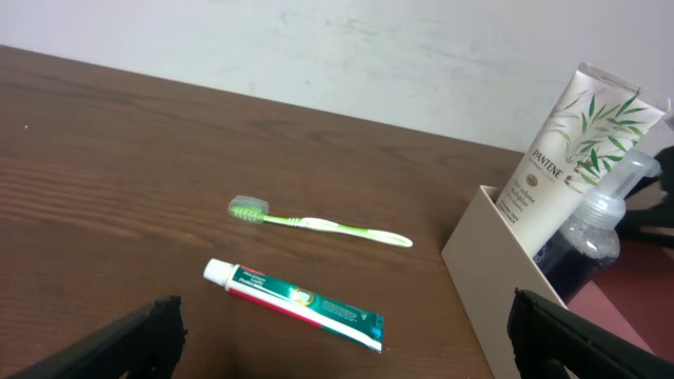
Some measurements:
Which way, leftward or rightward in the camera's view, must the bottle at (x=581, y=251) be slid to knock into the tube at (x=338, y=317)?
Answer:
leftward
If a caption for this image read 'the bottle at (x=581, y=251) is on the left, the tube is on the right', would the caption contain an error?
Answer:
yes
